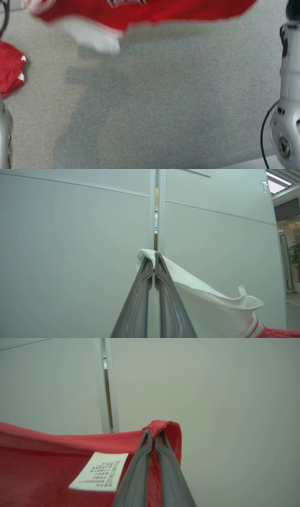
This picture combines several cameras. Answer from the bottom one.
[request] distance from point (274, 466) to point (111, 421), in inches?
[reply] around 32.9 inches
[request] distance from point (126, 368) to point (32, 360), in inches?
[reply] around 20.4 inches
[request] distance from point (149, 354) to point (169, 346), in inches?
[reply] around 4.2 inches
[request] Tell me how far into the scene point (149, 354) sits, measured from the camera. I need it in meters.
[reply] around 0.565 meters
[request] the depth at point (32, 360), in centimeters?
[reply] around 58.3 centimeters
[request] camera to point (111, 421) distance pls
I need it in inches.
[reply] around 23.1 inches
